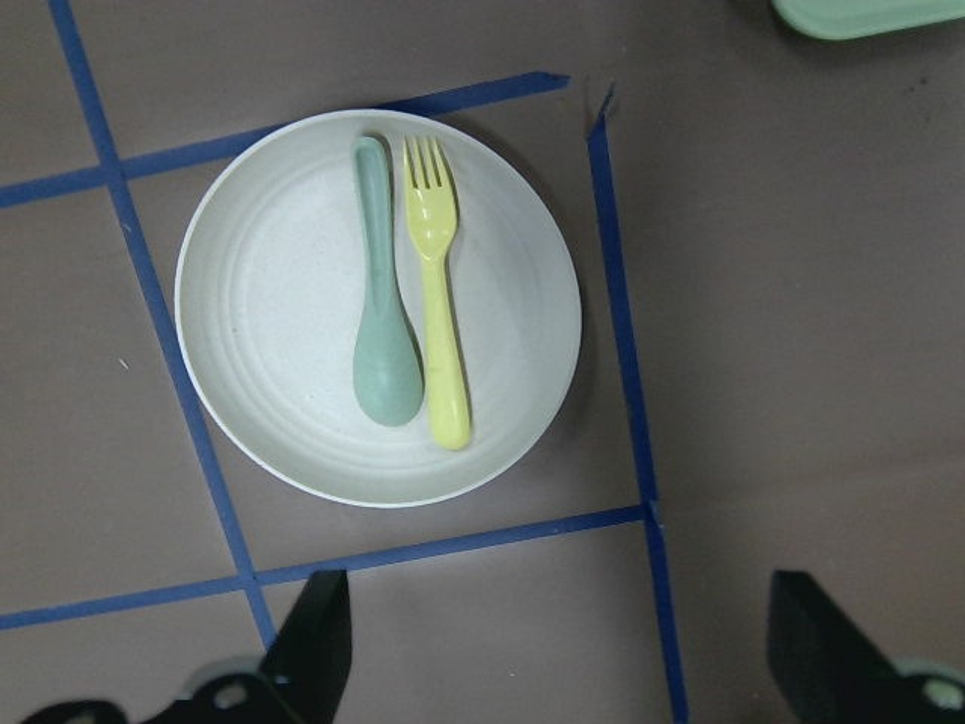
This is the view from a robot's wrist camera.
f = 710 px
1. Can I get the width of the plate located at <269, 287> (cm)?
approximately 20.3 cm
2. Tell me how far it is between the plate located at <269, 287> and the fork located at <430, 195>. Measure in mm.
approximately 100 mm
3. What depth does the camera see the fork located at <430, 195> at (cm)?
approximately 34.5 cm
